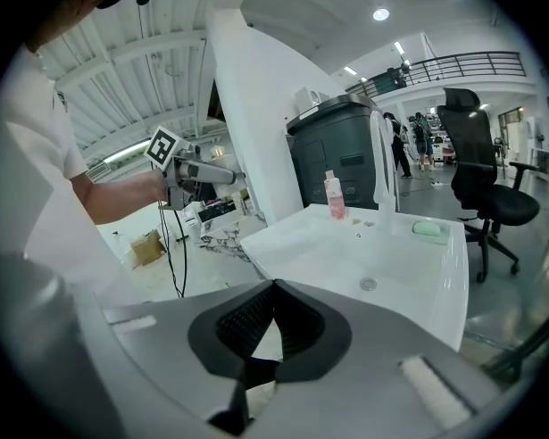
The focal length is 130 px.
Between the point at (279, 196) and the point at (356, 279), the one that comes first in depth is the point at (356, 279).
Between the point at (358, 107) and the point at (249, 145), the one that comes first in depth is the point at (358, 107).
The point at (262, 236) sits 0.603 m from the camera.
The segment joining the point at (279, 196) and the point at (362, 254) has a length of 0.600 m.
